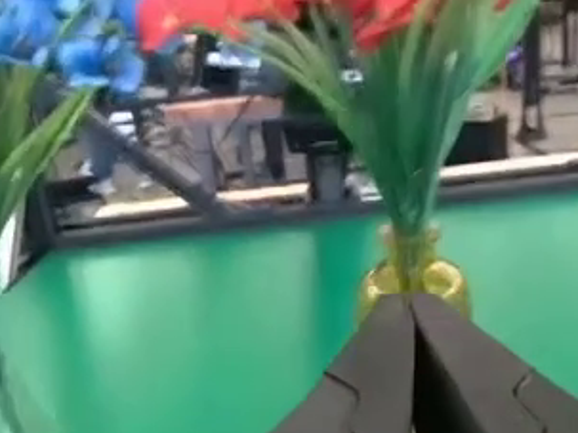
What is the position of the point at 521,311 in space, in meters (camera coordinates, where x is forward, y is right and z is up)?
(0.471, 0.181, -0.074)

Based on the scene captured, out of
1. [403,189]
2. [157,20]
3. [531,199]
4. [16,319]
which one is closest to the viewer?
[157,20]

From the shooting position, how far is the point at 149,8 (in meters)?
0.251

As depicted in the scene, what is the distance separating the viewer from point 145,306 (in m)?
0.570

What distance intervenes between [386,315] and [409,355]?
13 mm

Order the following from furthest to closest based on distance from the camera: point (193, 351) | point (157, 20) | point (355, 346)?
point (193, 351)
point (157, 20)
point (355, 346)

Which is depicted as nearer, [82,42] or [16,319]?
[82,42]

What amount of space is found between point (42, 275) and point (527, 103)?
4.262 metres

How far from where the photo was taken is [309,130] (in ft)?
2.413

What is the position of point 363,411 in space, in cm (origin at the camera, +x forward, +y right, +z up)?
(6.5, 0.8, -2.1)

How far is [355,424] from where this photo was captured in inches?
2.47

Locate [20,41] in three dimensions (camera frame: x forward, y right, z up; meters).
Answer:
(0.259, -0.107, 0.070)

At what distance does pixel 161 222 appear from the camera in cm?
77.5

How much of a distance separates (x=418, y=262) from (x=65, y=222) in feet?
1.961

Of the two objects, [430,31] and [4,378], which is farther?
[4,378]

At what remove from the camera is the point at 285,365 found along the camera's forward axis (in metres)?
0.446

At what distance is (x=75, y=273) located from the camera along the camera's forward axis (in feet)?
2.214

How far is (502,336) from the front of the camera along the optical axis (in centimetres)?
44.0

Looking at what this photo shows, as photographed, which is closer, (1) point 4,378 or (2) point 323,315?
(1) point 4,378

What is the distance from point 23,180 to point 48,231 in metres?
0.505

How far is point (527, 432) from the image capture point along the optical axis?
6.0 centimetres

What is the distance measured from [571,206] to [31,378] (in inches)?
21.83

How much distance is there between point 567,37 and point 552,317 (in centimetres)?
463.1
